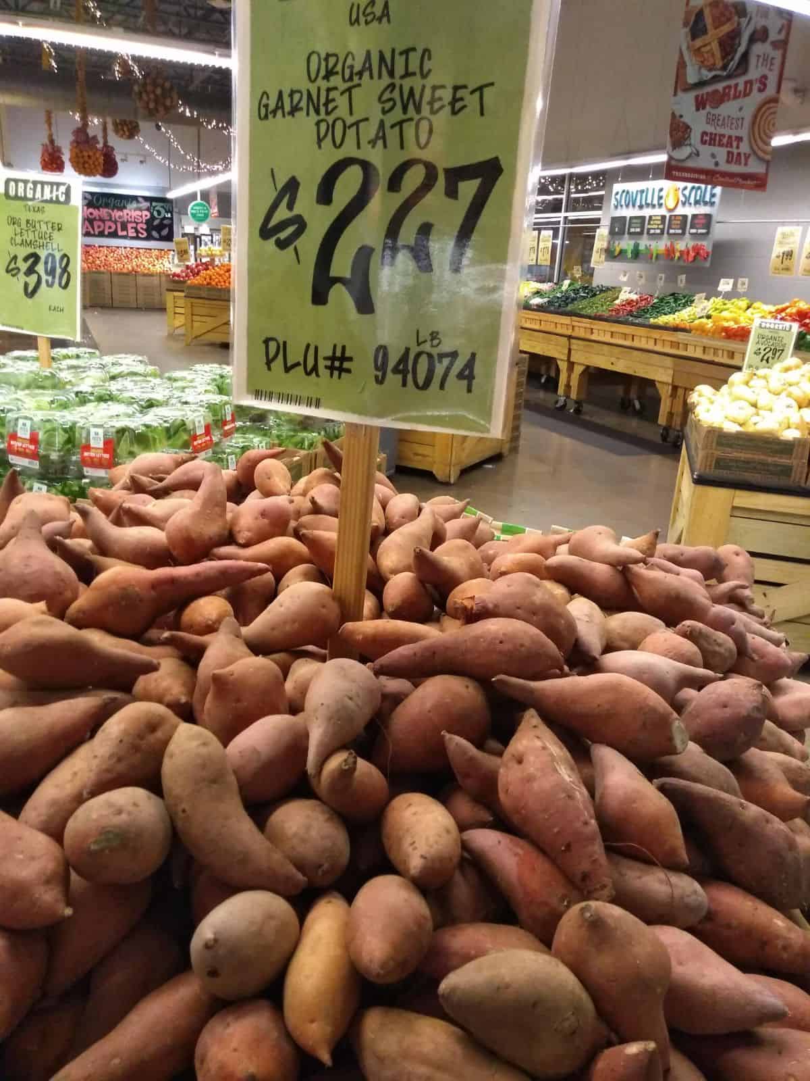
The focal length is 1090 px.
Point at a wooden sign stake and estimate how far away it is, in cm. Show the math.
Pixel: (354, 523)
Edge pixels: (343, 655), (363, 424)
Size in the image = sqrt((363 - 343)^2 + (655 - 424)^2) = 232 px
Physical size ≈ 20.3 cm
Distance from the camera = focal length * physical size / size in the image = 1090 * 20.3 / 232 = 95.4 cm
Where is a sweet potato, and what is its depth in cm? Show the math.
Pixel: (605, 711)
Edge pixels: (495, 679), (687, 738)
Size in the image = sqrt((687 - 495)^2 + (738 - 679)^2) = 201 px
Physical size ≈ 16.0 cm
Distance from the camera = focal length * physical size / size in the image = 1090 * 16.0 / 201 = 86.8 cm
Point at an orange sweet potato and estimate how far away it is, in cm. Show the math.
Pixel: (552, 805)
Edge pixels: (518, 729), (597, 895)
Size in the image = sqrt((597 - 518)^2 + (895 - 729)^2) = 184 px
Physical size ≈ 13.4 cm
Distance from the camera = focal length * physical size / size in the image = 1090 * 13.4 / 184 = 79.4 cm
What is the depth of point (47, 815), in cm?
78.4
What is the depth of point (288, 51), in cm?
86.3
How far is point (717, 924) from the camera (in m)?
0.802
